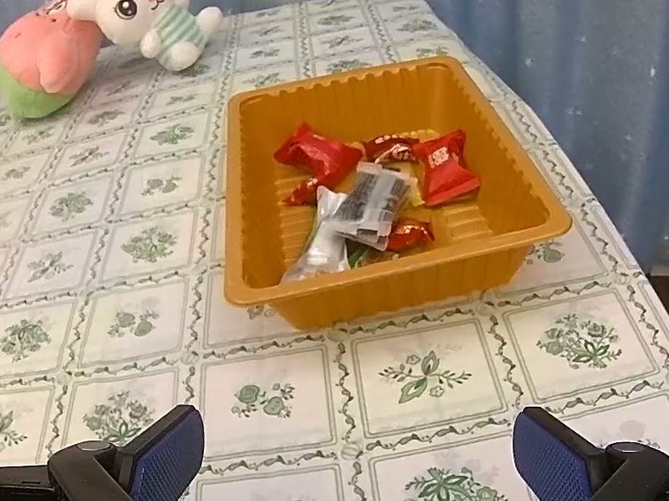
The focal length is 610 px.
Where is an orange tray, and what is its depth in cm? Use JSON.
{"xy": [263, 119], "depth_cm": 53.7}
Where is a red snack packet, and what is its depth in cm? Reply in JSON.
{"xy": [447, 181], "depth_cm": 47.2}
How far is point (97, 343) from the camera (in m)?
0.42
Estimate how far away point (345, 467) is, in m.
0.33
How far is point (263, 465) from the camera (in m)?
0.34
